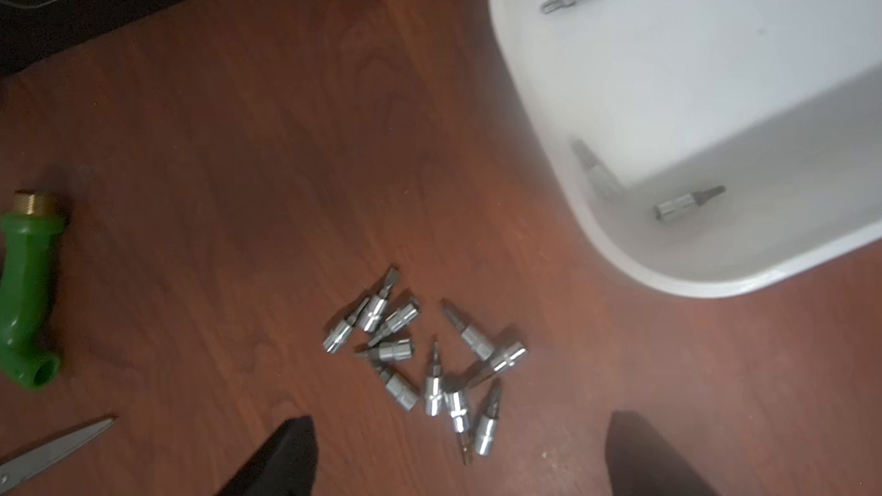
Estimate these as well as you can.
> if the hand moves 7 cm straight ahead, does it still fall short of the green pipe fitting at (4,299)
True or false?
True.
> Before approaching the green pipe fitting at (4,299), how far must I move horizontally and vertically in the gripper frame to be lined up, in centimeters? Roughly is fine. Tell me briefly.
Move 27 cm left and 7 cm down.
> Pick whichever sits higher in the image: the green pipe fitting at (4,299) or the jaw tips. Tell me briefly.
The green pipe fitting at (4,299) is higher in the image.
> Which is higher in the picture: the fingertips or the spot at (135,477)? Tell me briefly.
In the picture, the fingertips appear higher than the spot at (135,477).
